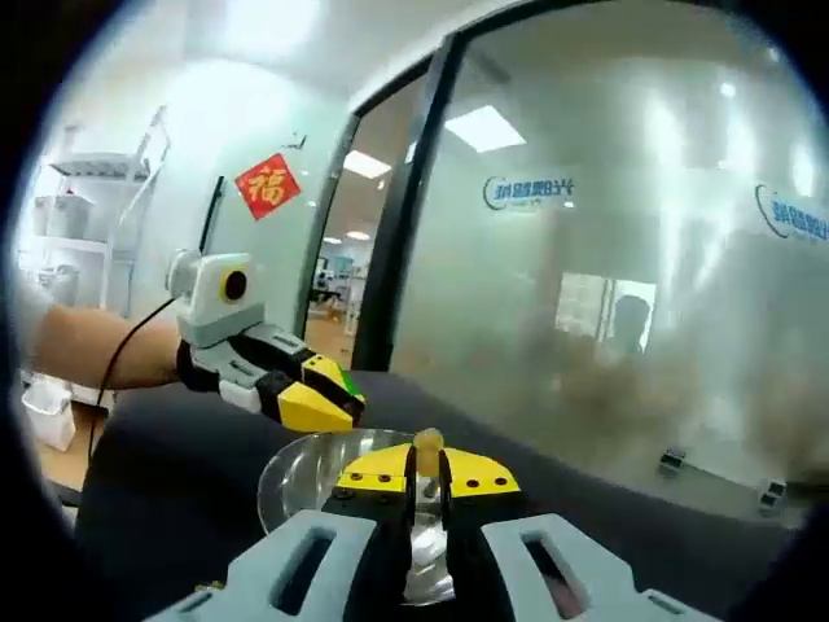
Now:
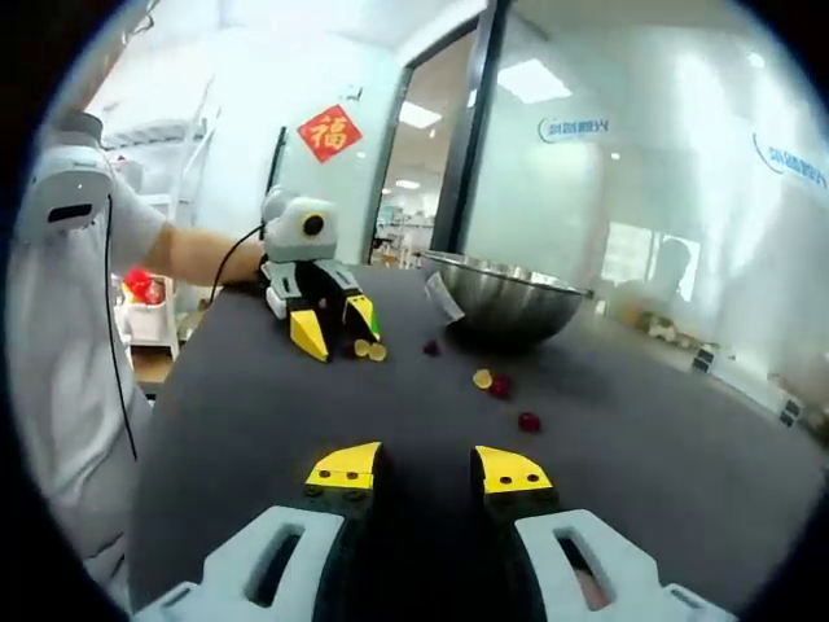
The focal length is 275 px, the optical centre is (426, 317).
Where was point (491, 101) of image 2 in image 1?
[434, 155]
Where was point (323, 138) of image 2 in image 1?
[260, 191]
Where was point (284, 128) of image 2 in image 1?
[221, 178]
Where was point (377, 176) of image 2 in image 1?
[314, 234]
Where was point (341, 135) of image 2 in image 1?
[278, 189]
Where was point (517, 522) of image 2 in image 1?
on the gripper
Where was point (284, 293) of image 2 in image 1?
moved
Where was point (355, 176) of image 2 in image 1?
[291, 235]
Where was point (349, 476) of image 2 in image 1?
on the gripper
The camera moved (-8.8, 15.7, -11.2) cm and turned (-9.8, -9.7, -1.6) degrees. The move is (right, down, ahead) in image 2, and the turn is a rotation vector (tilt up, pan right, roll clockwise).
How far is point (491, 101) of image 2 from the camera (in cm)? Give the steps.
Match in image 1: (434, 155)
Lens distortion: too large to triangulate
Depth ≈ 79.4 cm
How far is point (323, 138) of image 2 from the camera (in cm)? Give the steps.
Match in image 1: (260, 191)
Lens distortion: too large to triangulate
Depth ≈ 144.7 cm
